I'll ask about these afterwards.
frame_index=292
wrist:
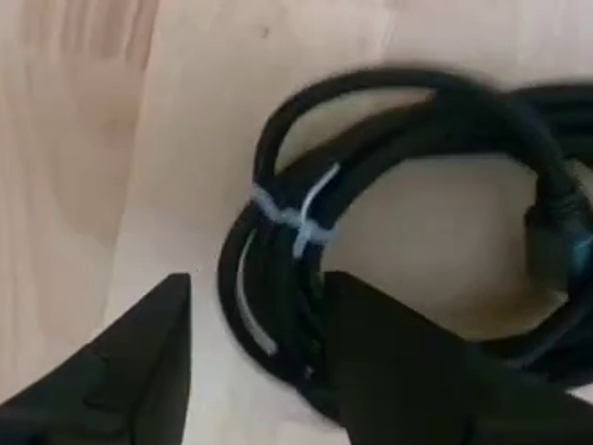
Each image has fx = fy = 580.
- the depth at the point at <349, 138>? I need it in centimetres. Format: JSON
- {"result_cm": 11.1}
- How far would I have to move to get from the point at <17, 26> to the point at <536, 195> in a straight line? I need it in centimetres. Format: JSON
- {"result_cm": 10.3}
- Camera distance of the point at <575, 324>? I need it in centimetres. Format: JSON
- {"result_cm": 11.9}
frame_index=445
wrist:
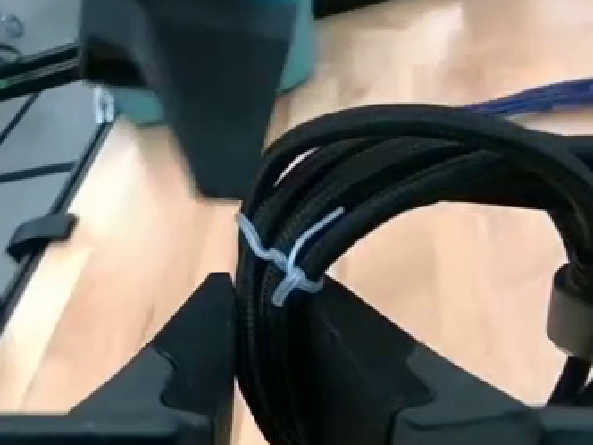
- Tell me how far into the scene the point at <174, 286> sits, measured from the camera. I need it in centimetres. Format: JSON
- {"result_cm": 34.7}
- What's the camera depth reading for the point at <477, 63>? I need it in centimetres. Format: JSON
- {"result_cm": 42.8}
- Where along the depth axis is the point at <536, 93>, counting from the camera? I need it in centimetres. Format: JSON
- {"result_cm": 37.1}
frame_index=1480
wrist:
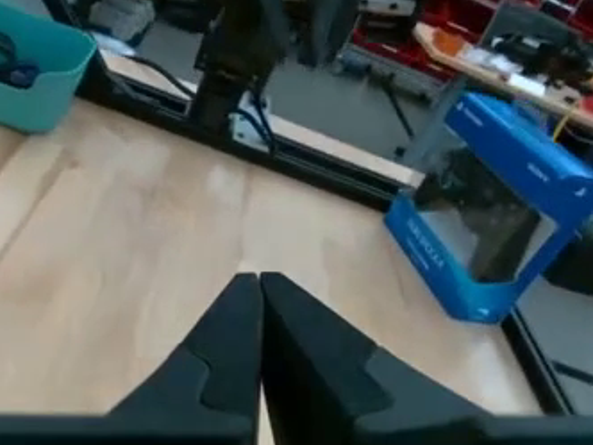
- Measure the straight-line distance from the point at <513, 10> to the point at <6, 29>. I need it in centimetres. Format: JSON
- {"result_cm": 275.3}
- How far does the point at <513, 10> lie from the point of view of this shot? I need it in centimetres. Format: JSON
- {"result_cm": 287.1}
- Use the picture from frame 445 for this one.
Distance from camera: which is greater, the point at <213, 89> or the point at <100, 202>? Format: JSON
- {"result": "point at <100, 202>"}
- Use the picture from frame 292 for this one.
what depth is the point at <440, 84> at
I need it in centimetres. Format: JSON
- {"result_cm": 10.8}
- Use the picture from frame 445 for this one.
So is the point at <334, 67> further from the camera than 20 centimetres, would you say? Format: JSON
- {"result": true}
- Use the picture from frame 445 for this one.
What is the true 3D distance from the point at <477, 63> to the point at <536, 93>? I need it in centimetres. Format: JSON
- {"result_cm": 6.8}
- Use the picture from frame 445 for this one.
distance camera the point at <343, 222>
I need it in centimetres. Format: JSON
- {"result_cm": 9.0}
